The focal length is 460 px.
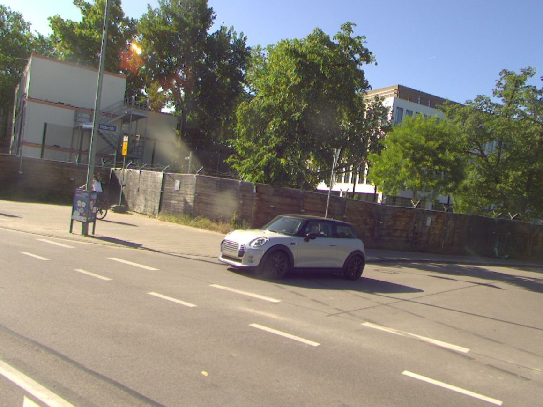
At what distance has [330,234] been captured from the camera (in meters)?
11.5

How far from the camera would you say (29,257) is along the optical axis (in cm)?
886

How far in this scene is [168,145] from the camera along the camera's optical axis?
158 feet

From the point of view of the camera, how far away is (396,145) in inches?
1023

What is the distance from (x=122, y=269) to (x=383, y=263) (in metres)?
11.0

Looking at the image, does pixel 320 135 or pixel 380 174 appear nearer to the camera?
pixel 320 135

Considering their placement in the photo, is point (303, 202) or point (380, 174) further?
point (380, 174)

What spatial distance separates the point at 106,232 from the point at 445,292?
1029cm

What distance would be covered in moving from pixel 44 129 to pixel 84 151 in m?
2.76

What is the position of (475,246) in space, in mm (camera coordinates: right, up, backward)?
(11953, -2402, -26843)

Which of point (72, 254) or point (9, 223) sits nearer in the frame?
point (72, 254)

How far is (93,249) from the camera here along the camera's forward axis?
1142 centimetres

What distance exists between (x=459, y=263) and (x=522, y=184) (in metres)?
11.9

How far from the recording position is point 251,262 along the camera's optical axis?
32.4ft

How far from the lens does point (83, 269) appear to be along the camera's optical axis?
8378mm

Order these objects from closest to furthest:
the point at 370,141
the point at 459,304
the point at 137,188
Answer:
the point at 459,304
the point at 137,188
the point at 370,141

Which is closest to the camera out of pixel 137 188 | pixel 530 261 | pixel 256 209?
pixel 256 209

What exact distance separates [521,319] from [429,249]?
15464mm

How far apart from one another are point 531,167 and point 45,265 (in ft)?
98.8

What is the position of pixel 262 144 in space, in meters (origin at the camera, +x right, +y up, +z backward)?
(-0.41, 2.53, -20.54)

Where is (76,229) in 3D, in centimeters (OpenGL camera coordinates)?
(-617, -78, -1476)

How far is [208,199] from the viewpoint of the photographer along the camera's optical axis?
20123 mm

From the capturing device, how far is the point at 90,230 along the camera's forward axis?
48.3 feet
